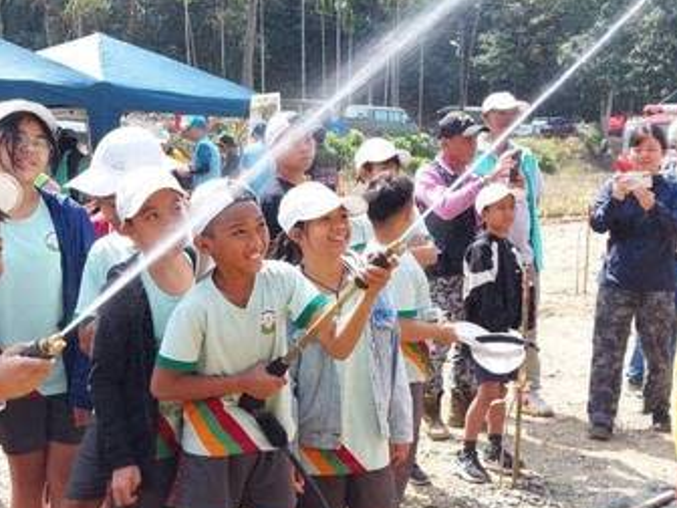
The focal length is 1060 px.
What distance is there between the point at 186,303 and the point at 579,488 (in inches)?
154

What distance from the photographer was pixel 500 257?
6.69 m

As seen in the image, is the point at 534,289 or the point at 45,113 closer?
the point at 45,113

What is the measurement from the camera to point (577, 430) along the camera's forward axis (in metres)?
7.95

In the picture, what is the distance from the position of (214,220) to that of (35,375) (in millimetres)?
1323

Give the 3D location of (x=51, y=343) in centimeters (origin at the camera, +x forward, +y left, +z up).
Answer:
(228, 62, -19)

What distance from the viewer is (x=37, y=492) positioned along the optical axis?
437 centimetres

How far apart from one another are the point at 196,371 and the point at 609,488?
394 centimetres

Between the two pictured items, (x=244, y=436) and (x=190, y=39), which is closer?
(x=244, y=436)

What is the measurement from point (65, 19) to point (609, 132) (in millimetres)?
30127

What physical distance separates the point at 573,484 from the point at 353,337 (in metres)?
3.41

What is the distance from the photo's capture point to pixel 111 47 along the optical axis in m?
14.1

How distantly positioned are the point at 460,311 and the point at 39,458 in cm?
336

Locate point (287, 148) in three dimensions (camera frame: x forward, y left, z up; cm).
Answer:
(632, 30, 61)

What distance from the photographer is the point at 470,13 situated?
181 ft

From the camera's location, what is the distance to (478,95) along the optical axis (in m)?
57.5

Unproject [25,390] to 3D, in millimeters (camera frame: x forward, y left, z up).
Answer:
(2304, 688, -299)

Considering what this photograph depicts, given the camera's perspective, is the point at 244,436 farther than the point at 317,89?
No

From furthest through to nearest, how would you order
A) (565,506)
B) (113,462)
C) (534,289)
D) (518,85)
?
(518,85)
(534,289)
(565,506)
(113,462)

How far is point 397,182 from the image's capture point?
5061mm

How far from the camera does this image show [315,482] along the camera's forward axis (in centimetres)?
380

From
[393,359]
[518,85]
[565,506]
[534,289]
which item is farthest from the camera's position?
[518,85]

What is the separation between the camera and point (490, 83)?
5429 centimetres
